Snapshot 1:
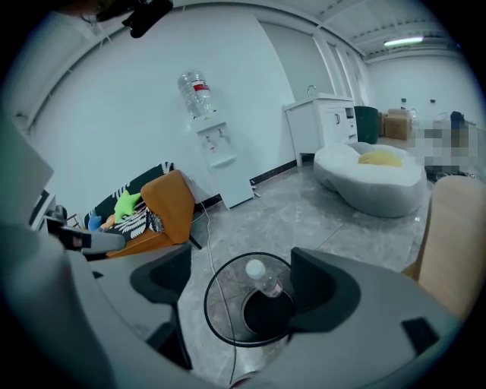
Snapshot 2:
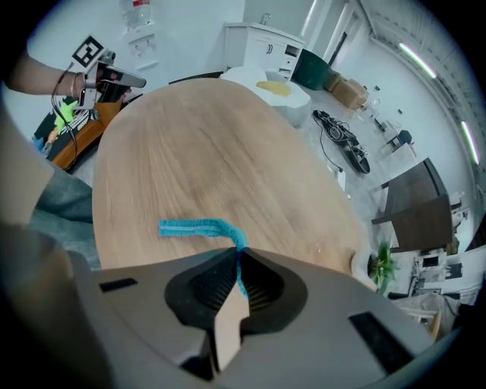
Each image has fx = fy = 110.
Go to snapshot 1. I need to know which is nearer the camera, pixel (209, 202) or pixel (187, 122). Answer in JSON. {"estimate": "pixel (187, 122)"}
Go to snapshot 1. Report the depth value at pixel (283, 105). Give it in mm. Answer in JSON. {"estimate_mm": 1166}
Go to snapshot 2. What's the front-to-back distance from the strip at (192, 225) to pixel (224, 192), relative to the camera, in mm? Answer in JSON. {"estimate_mm": 32}
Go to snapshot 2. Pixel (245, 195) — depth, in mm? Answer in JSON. {"estimate_mm": 178}
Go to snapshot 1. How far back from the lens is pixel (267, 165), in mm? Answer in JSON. {"estimate_mm": 1358}
